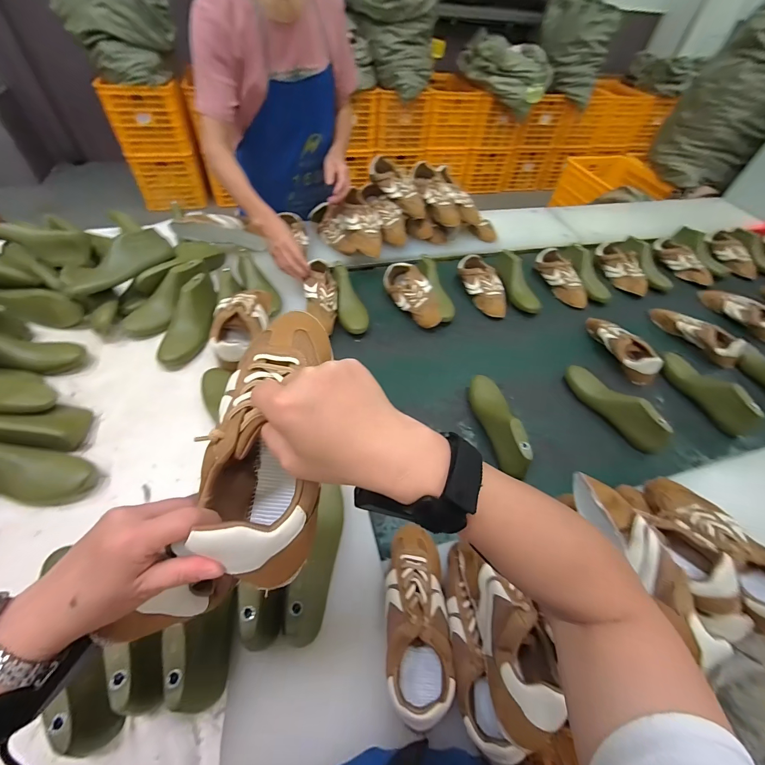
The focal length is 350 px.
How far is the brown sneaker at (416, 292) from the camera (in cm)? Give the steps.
Opposite edges: (391, 264), (437, 326)
Actual size across the view ~ 22.2 cm
Size in the image = sqrt((437 - 391)**2 + (326 - 264)**2) = 77 px
Depth = focal length * actual size / size in the image = 350 * 22.2 / 77 = 100.9 cm
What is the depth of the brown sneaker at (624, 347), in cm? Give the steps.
Opposite edges: (589, 317), (649, 383)
Actual size across the view ~ 23.9 cm
Size in the image = sqrt((649 - 589)**2 + (383 - 317)**2) = 89 px
Depth = focal length * actual size / size in the image = 350 * 23.9 / 89 = 94.0 cm
